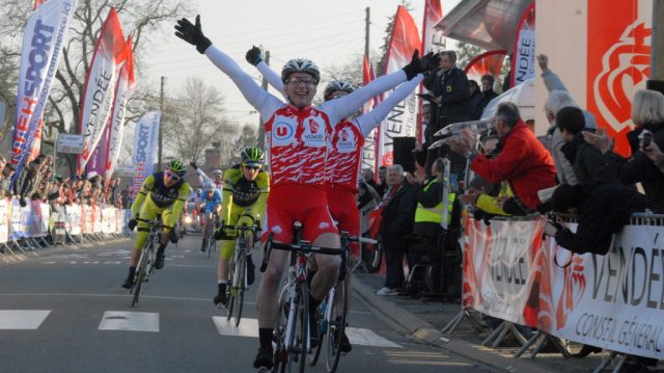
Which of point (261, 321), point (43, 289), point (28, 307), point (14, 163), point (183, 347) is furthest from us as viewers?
point (14, 163)

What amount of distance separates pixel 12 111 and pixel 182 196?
60546mm

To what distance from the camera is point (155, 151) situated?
5378 centimetres

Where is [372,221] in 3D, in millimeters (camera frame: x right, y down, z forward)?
(697, 600, 21422)

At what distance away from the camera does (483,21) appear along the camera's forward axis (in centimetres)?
3103

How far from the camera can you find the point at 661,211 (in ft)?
29.2

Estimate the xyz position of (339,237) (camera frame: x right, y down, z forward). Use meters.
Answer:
(0.06, 0.38, 9.34)

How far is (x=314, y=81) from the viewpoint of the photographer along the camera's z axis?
9008 millimetres

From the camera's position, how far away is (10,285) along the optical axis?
1752 cm

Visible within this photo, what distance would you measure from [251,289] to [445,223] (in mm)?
4571

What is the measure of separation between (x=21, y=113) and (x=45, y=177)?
2.90 metres

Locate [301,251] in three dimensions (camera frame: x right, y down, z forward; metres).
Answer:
(-0.20, 0.44, 8.41)

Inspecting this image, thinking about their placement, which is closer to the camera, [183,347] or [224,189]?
[183,347]

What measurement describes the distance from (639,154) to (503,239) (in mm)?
3056

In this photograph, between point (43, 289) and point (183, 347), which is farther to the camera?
point (43, 289)

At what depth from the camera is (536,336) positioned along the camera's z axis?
419 inches

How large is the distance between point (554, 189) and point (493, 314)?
9.87 feet

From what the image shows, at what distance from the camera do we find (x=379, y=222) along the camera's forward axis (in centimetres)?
1977

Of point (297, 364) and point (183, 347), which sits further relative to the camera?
point (183, 347)

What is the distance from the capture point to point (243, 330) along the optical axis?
1245cm

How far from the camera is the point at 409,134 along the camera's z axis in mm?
30047

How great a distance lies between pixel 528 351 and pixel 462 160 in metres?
6.92

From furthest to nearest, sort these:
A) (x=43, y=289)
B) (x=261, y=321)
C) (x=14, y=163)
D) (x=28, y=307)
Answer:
(x=14, y=163), (x=43, y=289), (x=28, y=307), (x=261, y=321)
